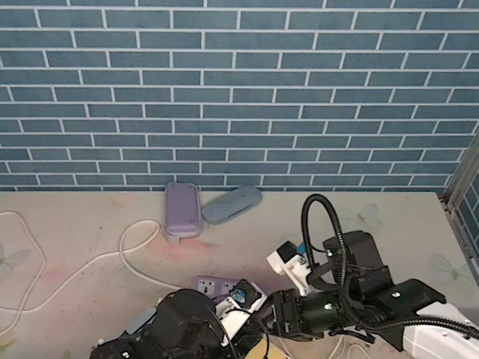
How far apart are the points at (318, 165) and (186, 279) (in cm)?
43.0
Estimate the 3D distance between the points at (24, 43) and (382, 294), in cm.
79.7
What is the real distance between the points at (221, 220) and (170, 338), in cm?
61.2
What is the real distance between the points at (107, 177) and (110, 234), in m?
0.165
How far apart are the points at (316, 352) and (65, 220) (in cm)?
64.2
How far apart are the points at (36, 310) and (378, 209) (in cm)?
82.2
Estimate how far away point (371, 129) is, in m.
1.121
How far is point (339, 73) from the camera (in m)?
1.010
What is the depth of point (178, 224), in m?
1.140
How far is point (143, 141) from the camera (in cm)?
114.8
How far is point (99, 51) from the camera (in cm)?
97.3
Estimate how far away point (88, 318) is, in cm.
100.5
